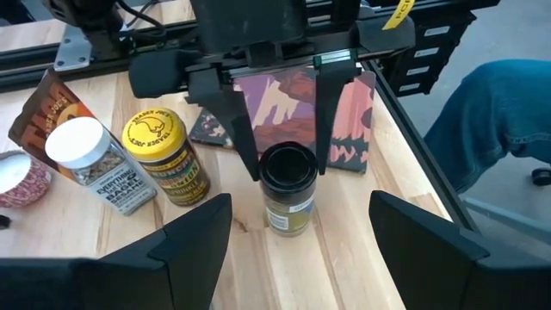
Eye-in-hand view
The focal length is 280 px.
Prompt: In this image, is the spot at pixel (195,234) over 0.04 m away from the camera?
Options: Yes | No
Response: Yes

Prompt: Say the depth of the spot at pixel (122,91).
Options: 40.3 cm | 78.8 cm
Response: 40.3 cm

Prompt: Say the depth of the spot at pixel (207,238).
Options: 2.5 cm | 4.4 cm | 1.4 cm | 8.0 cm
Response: 8.0 cm

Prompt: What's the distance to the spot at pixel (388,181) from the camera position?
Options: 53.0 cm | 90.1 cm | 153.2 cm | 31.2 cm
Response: 31.2 cm

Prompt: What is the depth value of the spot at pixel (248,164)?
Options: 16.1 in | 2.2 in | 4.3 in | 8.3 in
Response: 8.3 in

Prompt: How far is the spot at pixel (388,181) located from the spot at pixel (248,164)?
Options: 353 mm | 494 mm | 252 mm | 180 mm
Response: 180 mm

